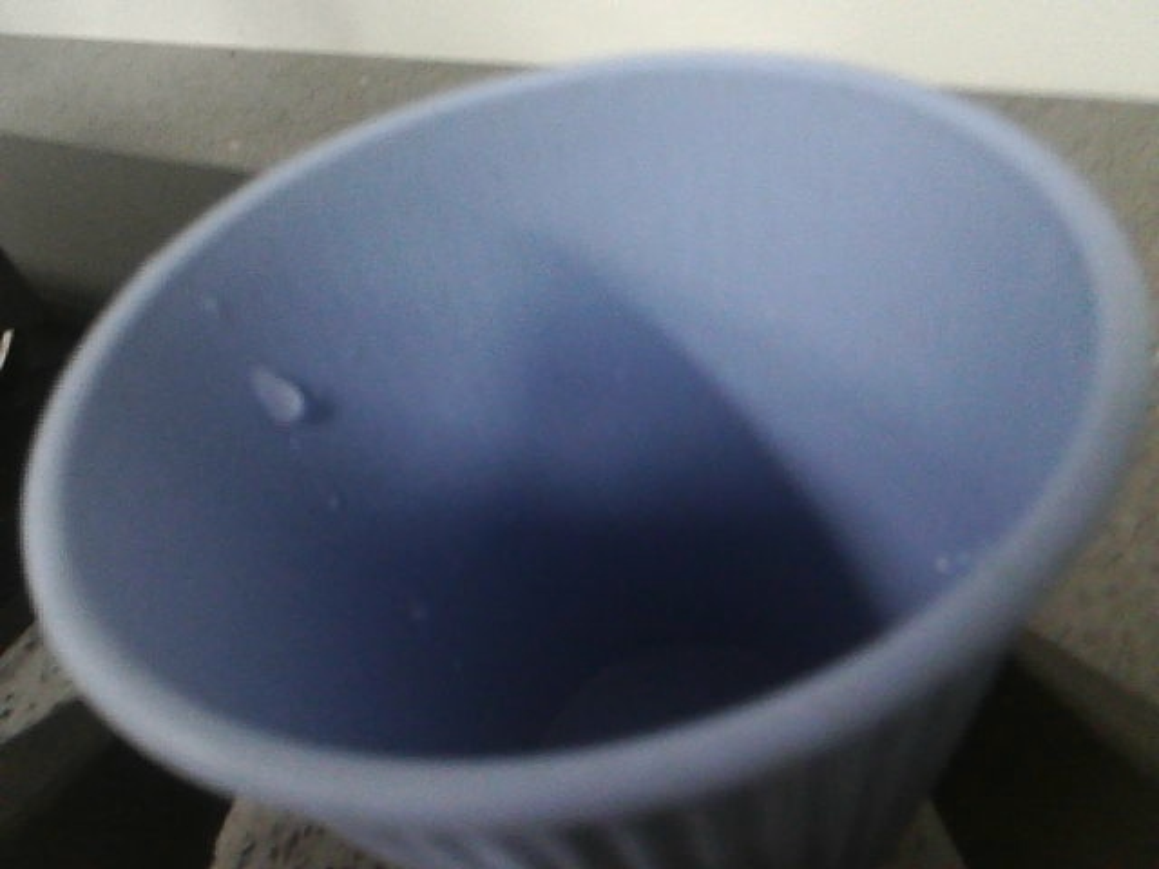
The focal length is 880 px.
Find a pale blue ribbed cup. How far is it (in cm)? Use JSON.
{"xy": [582, 478], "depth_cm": 13.0}
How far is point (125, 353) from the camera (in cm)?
7.9
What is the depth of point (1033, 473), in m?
0.07
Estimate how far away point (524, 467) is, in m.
0.12
